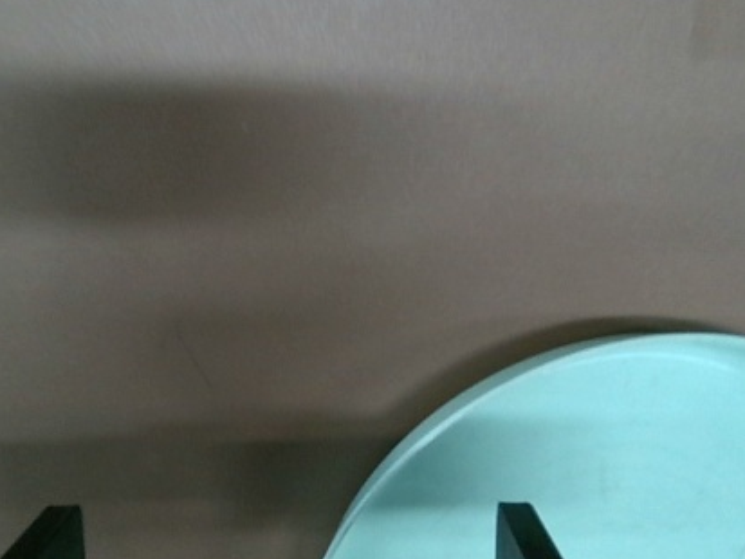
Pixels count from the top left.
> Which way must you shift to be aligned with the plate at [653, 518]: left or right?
From what I can see, right.
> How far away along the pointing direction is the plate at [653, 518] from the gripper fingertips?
Approximately 3.5 centimetres.
